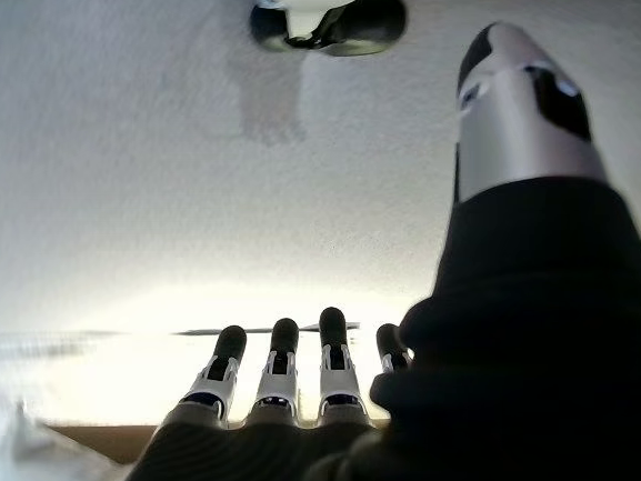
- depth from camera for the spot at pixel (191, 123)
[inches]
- Approximately 19.3 in
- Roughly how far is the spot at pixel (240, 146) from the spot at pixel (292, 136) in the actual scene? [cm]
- Approximately 8.1 cm
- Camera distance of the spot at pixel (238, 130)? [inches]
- Approximately 19.8 in
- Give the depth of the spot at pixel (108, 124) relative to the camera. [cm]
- Approximately 48.1 cm
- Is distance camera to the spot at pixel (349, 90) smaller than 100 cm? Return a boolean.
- True
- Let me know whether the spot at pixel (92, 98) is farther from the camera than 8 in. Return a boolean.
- True
